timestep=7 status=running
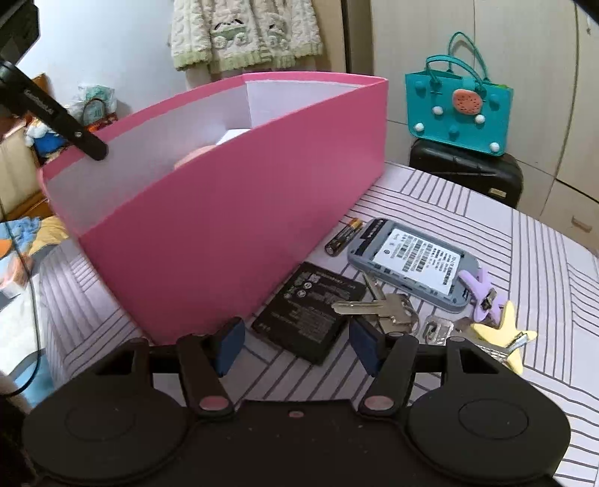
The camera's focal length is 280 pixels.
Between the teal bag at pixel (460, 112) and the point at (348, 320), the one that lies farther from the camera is the teal bag at pixel (460, 112).
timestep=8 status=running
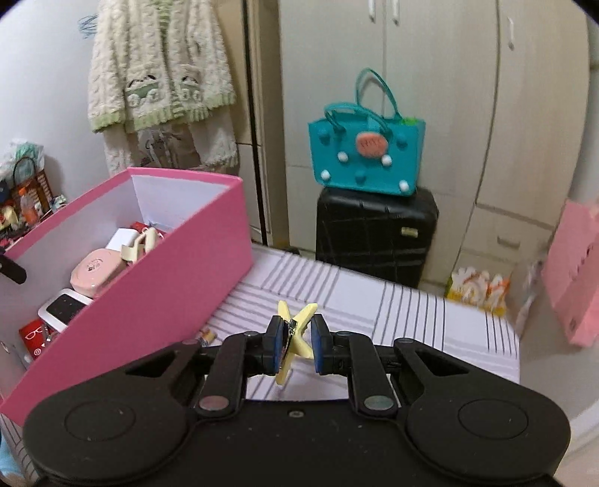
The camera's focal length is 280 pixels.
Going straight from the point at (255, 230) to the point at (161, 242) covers 1280 mm.
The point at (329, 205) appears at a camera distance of 784 mm.
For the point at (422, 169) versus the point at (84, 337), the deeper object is the point at (422, 169).
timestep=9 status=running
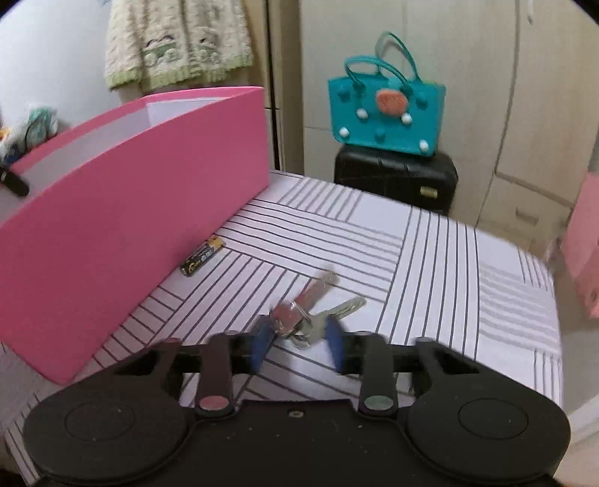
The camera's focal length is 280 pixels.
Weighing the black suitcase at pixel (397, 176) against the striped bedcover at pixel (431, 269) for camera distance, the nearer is the striped bedcover.
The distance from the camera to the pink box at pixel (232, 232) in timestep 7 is 135 mm.
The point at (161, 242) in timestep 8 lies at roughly 186 mm from the camera.
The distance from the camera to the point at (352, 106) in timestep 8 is 535 mm.
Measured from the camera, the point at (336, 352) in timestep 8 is 94 mm away.
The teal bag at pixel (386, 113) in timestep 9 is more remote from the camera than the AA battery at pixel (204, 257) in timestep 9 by 407 mm.
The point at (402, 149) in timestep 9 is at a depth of 691 mm.
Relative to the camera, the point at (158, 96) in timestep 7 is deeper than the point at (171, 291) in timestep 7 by 1034 mm.
